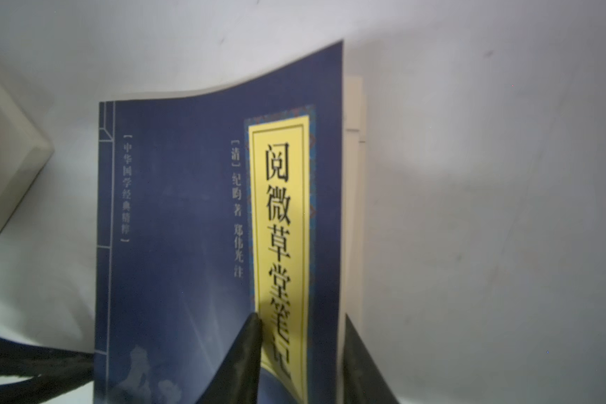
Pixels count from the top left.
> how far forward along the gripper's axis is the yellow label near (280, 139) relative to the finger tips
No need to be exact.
0.02 metres
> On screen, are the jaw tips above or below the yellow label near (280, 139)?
below
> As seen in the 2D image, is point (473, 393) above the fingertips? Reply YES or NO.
NO
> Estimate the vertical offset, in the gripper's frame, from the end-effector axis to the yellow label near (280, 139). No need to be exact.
0.07 metres up
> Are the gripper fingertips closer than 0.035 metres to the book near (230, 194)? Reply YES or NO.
NO
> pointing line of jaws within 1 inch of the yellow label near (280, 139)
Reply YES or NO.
NO
